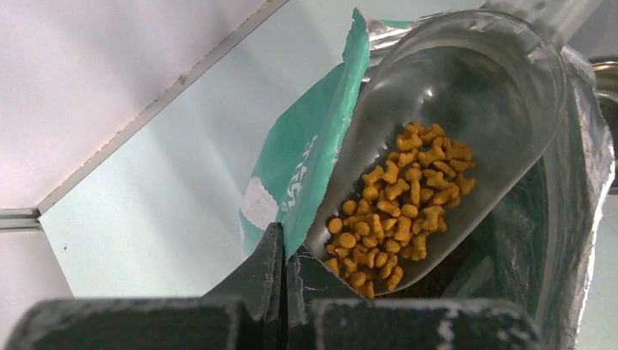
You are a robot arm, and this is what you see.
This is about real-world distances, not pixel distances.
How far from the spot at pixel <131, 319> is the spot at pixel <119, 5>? approximately 0.466 metres
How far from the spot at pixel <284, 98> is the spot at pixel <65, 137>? approximately 0.331 metres
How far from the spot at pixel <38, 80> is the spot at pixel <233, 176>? approximately 0.260 metres
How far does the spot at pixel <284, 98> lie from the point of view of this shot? approximately 0.506 metres
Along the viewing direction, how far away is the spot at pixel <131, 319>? approximately 0.032 metres
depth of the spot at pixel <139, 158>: approximately 0.559 metres
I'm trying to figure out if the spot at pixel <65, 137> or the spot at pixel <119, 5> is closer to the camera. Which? the spot at pixel <119, 5>
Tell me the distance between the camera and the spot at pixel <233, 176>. approximately 0.515 metres
